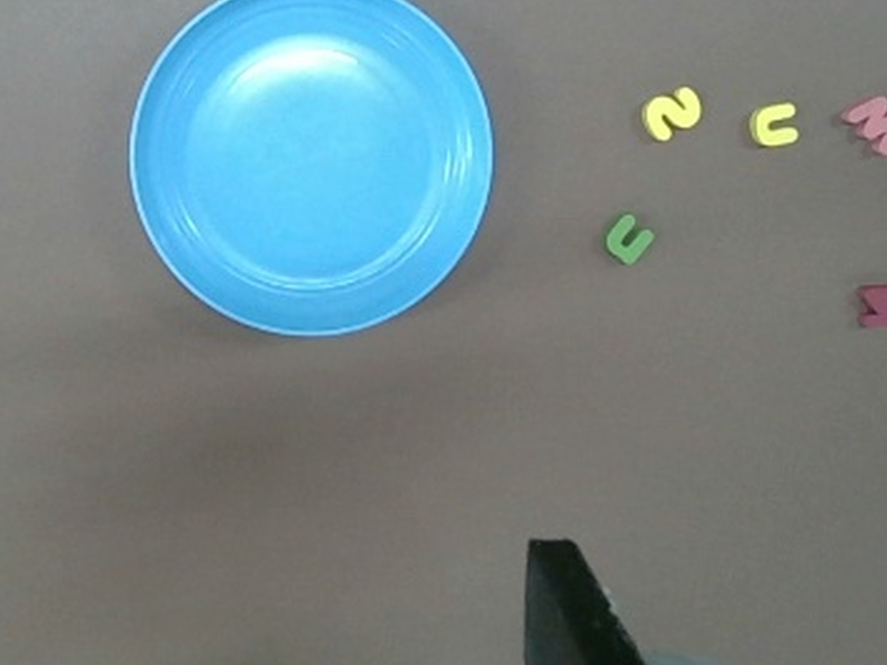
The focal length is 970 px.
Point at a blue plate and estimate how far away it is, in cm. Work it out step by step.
Position in the image: (311, 133)
Edge pixels: (131, 155), (490, 155)
Apparent size = 490 − 131 = 359 px
Actual size ≈ 19.7 cm
Depth = focal length × actual size ÷ apparent size = 970 × 19.7 ÷ 359 = 53.2 cm
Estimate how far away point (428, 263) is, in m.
0.55
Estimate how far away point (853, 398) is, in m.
0.59
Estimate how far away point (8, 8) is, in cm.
53.5
